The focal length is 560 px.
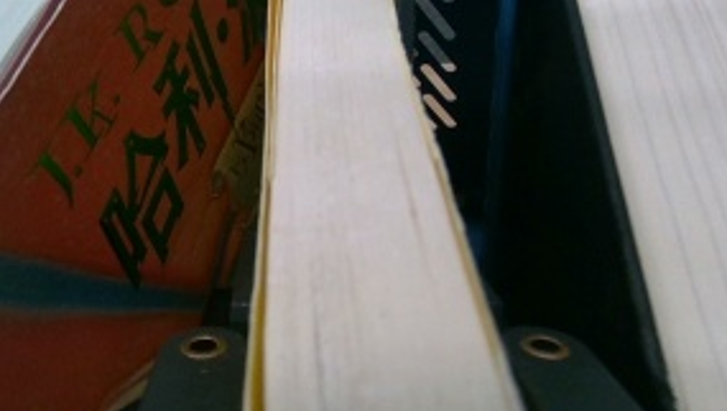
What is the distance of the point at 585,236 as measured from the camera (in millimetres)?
90

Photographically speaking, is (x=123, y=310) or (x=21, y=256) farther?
(x=123, y=310)

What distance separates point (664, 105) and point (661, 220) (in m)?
0.021

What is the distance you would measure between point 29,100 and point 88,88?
0.036ft

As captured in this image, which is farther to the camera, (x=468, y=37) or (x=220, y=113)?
(x=468, y=37)

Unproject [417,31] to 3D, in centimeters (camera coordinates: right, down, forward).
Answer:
(2.2, -7.5, 24.8)

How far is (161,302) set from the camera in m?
0.090

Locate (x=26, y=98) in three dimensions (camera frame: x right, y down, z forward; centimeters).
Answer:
(-4.1, -1.3, 6.3)

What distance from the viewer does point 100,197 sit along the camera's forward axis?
7.8 centimetres

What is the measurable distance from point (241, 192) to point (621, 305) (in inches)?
3.06

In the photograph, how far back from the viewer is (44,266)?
6.7 centimetres

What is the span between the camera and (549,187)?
0.111 m

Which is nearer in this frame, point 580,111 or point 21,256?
point 21,256

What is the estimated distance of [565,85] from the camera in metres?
0.101

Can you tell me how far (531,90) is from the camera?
0.122 m

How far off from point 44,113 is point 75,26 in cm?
1.4

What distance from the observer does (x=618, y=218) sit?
0.077 meters
